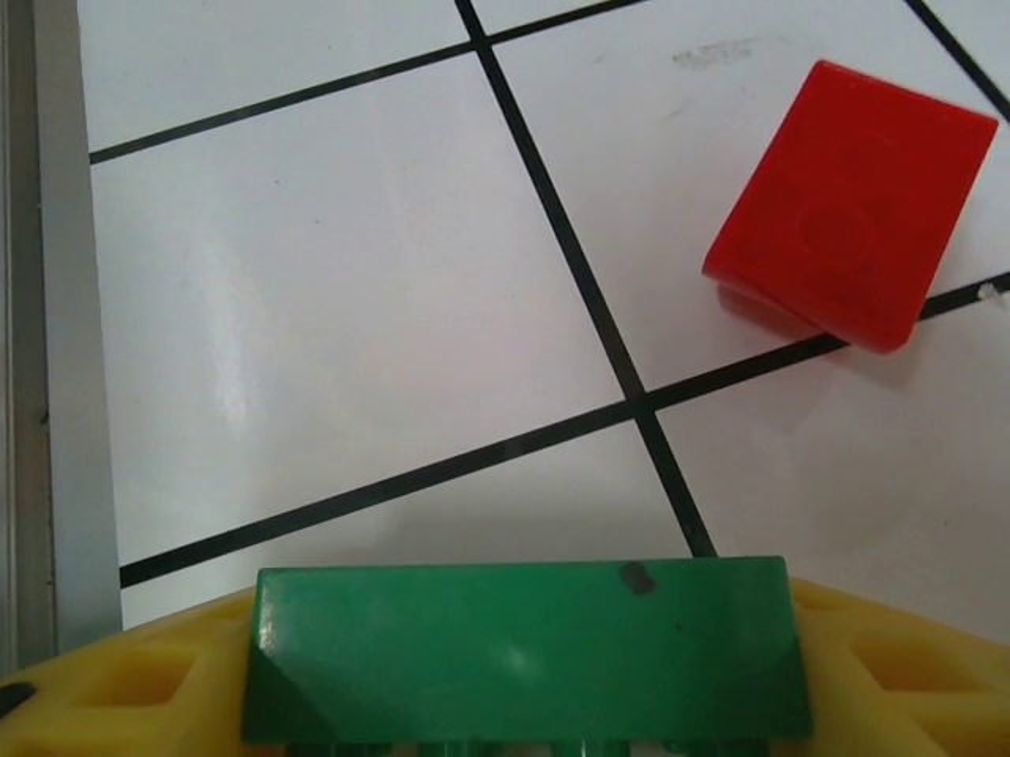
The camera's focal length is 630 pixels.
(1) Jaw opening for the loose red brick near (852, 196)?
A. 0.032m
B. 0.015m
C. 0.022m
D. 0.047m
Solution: A. 0.032m
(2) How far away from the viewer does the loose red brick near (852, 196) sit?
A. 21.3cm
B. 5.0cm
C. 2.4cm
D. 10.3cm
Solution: D. 10.3cm
